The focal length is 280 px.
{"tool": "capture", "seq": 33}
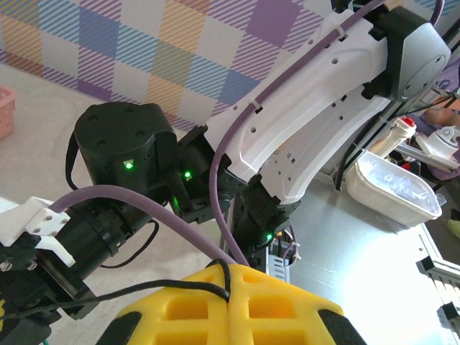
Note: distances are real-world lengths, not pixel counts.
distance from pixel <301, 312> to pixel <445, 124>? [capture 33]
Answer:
About 140.7 cm apart.
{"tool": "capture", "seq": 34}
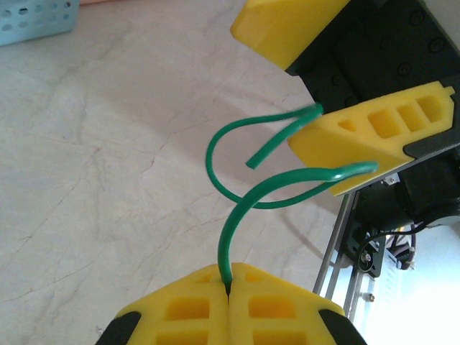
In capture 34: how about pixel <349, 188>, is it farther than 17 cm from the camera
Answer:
nope
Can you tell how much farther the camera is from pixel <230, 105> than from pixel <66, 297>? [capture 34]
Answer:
19.0 cm, approximately.
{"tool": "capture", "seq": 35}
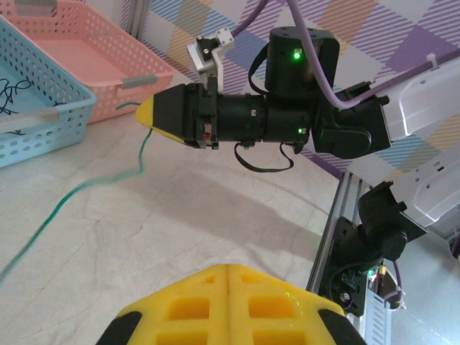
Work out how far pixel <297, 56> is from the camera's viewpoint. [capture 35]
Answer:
Approximately 27.1 cm.
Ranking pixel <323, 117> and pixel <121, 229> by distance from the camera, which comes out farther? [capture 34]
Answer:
Pixel <121, 229> is deeper.
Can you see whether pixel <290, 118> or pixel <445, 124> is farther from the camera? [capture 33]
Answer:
It would be pixel <445, 124>.
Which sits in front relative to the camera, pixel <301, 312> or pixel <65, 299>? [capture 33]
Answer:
Pixel <301, 312>, it seems.
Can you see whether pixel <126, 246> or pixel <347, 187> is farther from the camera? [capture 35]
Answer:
I think pixel <347, 187>.
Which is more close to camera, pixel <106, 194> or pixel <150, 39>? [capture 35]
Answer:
Pixel <106, 194> is closest.
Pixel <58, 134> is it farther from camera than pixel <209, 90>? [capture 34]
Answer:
nope
